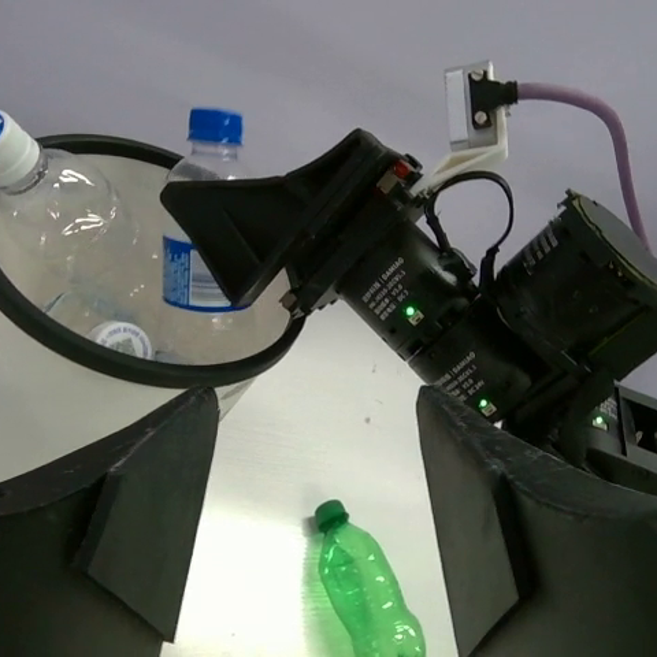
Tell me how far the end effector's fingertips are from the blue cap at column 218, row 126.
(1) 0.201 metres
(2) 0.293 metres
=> 1
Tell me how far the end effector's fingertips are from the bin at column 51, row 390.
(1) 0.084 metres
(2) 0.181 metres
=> 2
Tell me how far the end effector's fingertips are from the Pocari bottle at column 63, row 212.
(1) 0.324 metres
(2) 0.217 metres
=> 2
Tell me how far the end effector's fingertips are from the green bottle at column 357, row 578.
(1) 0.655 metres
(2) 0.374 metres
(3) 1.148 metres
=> 2
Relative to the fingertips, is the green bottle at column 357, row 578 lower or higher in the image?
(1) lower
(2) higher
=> 1
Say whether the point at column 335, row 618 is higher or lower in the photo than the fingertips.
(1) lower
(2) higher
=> 1
